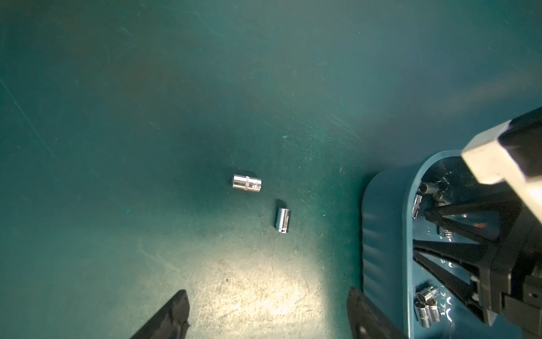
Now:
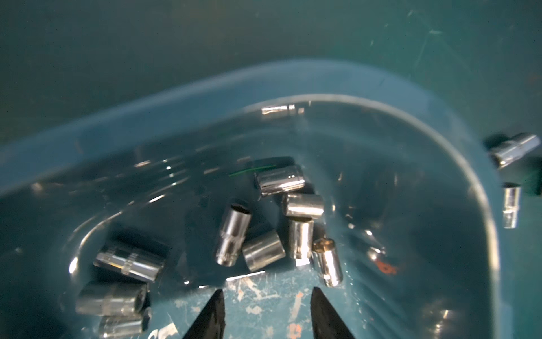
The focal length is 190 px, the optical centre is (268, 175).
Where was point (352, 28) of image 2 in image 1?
[462, 134]
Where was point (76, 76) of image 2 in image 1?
[393, 117]
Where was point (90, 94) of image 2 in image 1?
[394, 124]
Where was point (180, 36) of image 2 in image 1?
[420, 117]
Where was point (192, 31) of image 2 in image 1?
[424, 117]
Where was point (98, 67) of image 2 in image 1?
[399, 117]
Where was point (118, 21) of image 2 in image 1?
[408, 107]
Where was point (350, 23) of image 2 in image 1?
[462, 132]
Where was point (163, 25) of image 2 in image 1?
[417, 113]
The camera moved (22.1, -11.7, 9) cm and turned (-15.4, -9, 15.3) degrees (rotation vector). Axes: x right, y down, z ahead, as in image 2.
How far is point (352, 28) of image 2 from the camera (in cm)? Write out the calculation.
Match in image 1: (462, 134)
Lens distortion: small, but non-square pixels can throw off triangulation
Estimated depth ≈ 8.8 cm
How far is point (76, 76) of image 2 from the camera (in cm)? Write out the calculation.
Match in image 1: (393, 117)
Lens distortion: small
Corrected for the turn = (393, 117) rotated by (15.4, 9, -15.3) degrees = (434, -7)
Shift in x = 434 − 76 = 358 px
Pixels from centre = 434 − 268 = 166 px
Depth = (focal length × move right − pixels from centre × move ahead) ÷ shift = (190 × 22.1 − 166 × 9) ÷ 358 = (4199 − 1494) ÷ 358 = 2705 ÷ 358 = 7.6 cm
